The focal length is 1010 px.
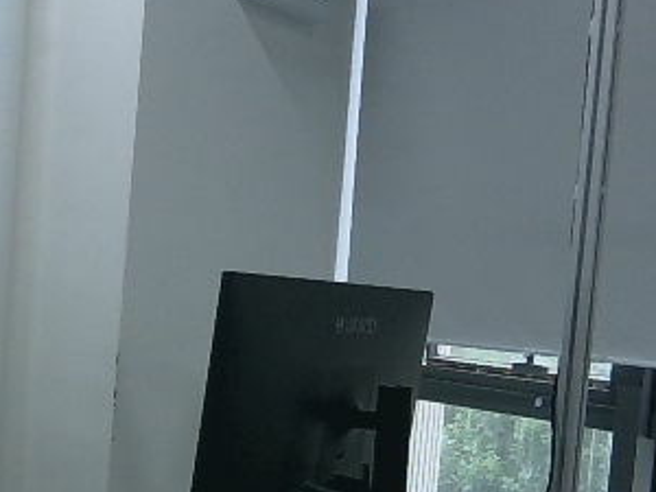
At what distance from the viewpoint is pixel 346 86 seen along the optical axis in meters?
3.034

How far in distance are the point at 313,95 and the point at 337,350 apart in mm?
1827

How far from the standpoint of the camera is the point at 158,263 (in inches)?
96.95

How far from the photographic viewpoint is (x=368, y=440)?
1269mm

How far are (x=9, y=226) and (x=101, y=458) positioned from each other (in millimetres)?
632

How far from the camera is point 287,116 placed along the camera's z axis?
2.824 metres

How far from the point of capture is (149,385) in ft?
8.017

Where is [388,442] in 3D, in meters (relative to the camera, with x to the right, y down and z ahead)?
(0.069, 0.226, 1.151)

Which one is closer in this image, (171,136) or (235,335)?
(235,335)

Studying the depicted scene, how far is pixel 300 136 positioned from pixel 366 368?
170.1cm

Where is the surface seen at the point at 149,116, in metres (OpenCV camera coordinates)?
(-0.421, -0.302, 2.429)

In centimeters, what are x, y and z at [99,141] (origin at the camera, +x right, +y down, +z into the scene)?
(-54.6, -24.9, 245.0)

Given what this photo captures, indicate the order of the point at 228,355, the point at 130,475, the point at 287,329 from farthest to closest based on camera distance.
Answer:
the point at 130,475
the point at 287,329
the point at 228,355

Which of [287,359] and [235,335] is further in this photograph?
[287,359]

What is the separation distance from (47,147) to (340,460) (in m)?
1.597

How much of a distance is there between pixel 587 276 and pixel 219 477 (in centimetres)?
58.9

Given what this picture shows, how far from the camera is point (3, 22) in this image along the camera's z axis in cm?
249.2

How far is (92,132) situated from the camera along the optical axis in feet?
8.074

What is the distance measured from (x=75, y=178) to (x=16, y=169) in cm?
18.1

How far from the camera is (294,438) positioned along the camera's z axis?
1.100 meters

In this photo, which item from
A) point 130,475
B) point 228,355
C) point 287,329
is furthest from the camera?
point 130,475

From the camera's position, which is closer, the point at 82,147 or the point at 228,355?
the point at 228,355

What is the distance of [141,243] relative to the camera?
2416 mm
